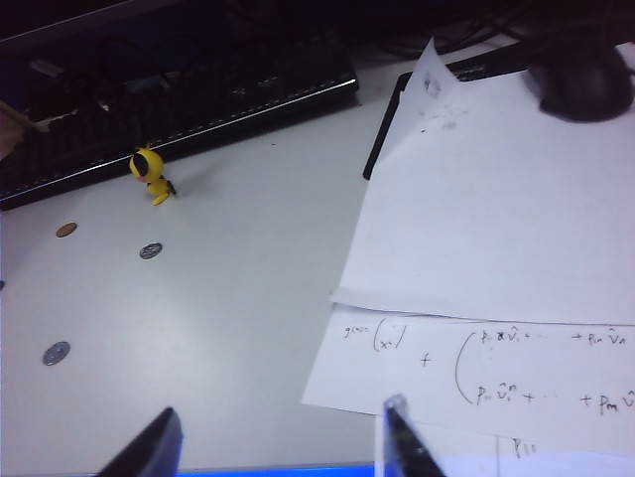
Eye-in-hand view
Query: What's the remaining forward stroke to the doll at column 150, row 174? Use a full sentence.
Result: Along the gripper's pointing direction, the doll at column 150, row 174 lies ahead of the fingertips by 12.5 in.
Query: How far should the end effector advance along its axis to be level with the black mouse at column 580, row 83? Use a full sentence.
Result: Depth-wise, along the approach, the black mouse at column 580, row 83 lies in front of the fingers by 12.0 in.
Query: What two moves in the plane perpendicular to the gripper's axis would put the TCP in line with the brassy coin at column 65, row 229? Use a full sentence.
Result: To line the gripper up with the brassy coin at column 65, row 229 in its own frame, it should move 9.8 in left and 5.7 in down.
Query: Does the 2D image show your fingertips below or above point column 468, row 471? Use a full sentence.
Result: The fingertips appear above point column 468, row 471 in the 2D image.
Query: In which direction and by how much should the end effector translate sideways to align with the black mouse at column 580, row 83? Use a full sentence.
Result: Seen from the wrist camera, the black mouse at column 580, row 83 is offset from the fingertips by 8.0 in right.
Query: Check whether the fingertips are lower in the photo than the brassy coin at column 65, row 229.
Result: Yes.
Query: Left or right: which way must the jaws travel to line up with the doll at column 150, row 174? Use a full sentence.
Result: From the hand's current position, the doll at column 150, row 174 is to the left.
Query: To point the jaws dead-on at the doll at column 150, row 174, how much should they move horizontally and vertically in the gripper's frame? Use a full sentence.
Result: The in-plane displacement from the gripper axis to the doll at column 150, row 174 amounts to 6.1 in left and 3.4 in down.
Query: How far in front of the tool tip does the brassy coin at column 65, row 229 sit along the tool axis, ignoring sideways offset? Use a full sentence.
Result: The approach depth from the fingertips to the brassy coin at column 65, row 229 is about 12.4 in.
